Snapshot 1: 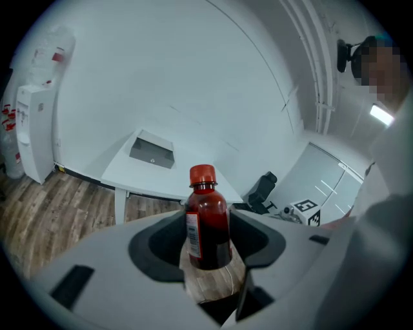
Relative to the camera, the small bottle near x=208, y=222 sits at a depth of 97 mm.
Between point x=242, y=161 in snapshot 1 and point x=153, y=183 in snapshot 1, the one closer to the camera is point x=153, y=183 in snapshot 1.
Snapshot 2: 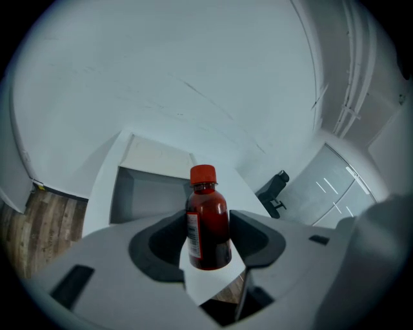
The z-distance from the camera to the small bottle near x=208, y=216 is 87 mm.
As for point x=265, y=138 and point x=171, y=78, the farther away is point x=265, y=138.
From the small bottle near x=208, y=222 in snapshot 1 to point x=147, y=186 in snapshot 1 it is 299 mm.
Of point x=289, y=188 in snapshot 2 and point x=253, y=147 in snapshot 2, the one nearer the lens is point x=253, y=147 in snapshot 2.
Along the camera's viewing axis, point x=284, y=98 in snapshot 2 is 508 mm out.
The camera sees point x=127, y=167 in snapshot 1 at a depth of 308 mm.
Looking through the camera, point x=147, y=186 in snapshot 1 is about 308 mm away.
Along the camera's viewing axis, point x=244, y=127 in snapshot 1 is 992 mm out.
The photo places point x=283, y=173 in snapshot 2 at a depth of 1588 mm.
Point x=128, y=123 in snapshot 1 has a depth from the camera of 552 mm.
